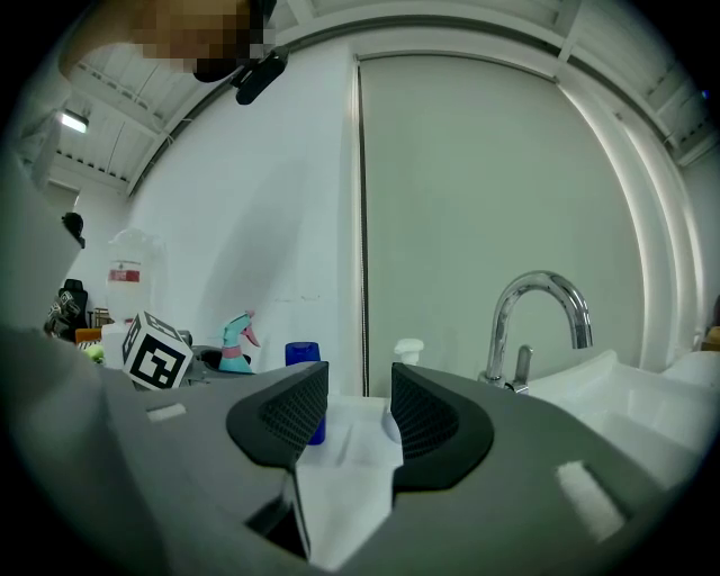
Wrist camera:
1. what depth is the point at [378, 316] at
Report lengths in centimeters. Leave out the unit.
43.7
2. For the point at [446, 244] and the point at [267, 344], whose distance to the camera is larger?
point at [446, 244]
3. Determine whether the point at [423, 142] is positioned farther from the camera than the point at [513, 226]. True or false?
true
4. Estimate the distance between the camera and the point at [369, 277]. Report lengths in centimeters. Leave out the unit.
44.9
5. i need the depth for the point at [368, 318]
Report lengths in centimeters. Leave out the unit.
44.2
